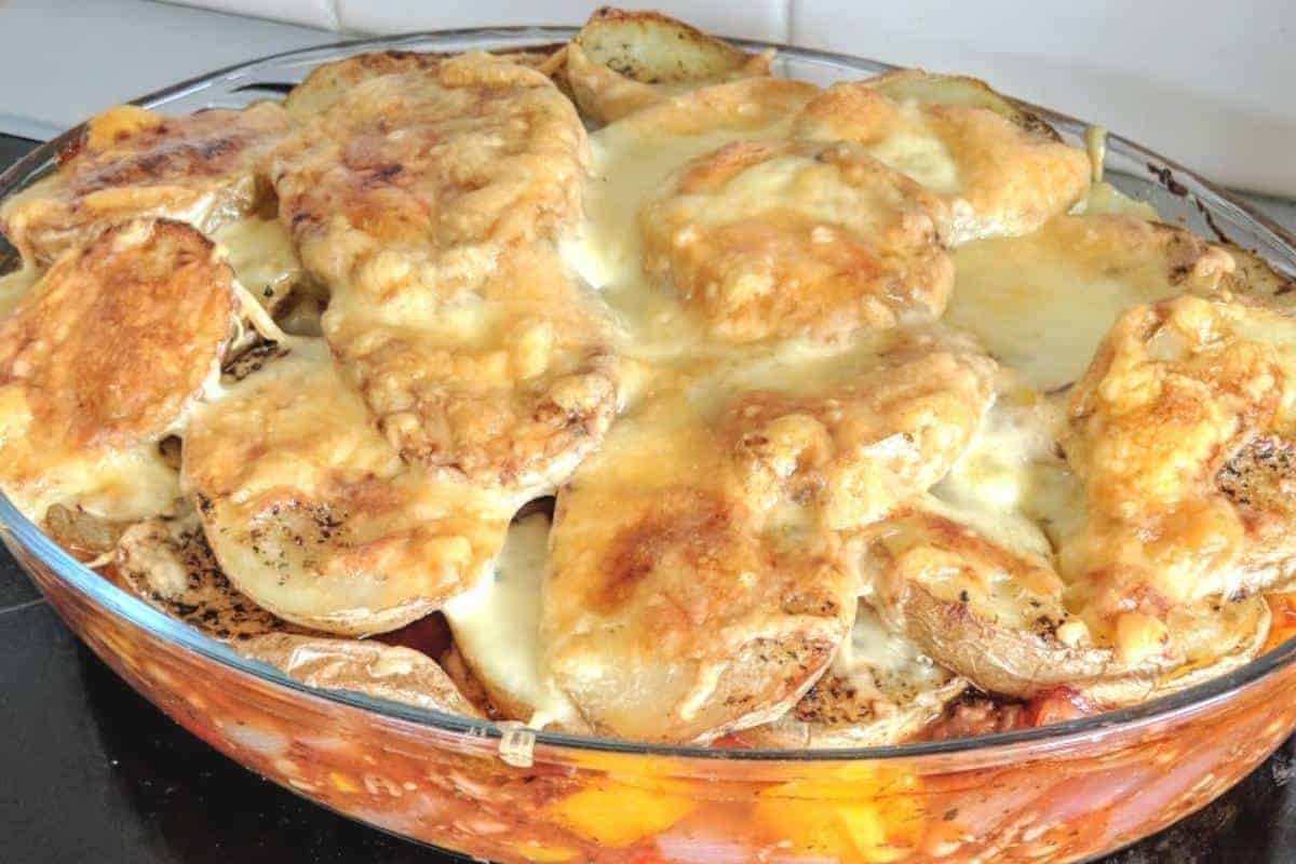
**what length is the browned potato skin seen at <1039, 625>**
74 millimetres

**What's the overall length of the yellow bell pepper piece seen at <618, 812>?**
27 millimetres

